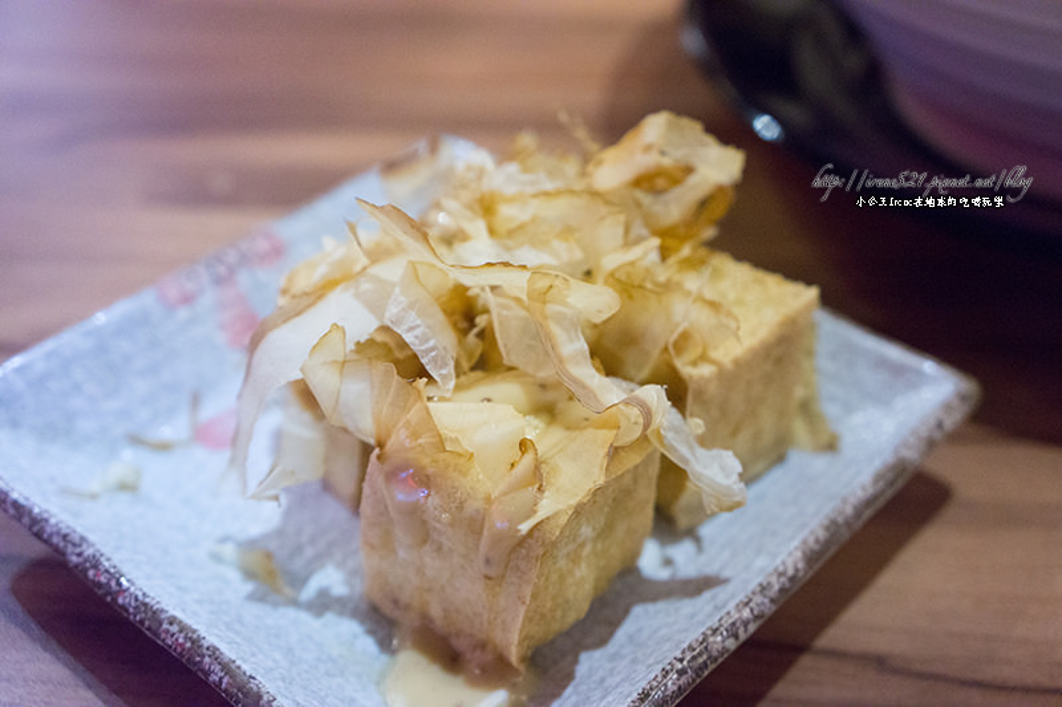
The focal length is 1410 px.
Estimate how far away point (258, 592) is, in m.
0.25
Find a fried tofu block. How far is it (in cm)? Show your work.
Pixel: (526, 573)
Edge pixels: (364, 571), (648, 533)
Span in pixels = √((648 − 364)² + (571 − 533)²) = 287 px
Actual span ≈ 4.8 cm
Distance from the camera = focal length × actual span / span in pixels = 1410 × 4.8 / 287 = 23.6 cm
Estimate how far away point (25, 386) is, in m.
0.27
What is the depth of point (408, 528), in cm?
23.4
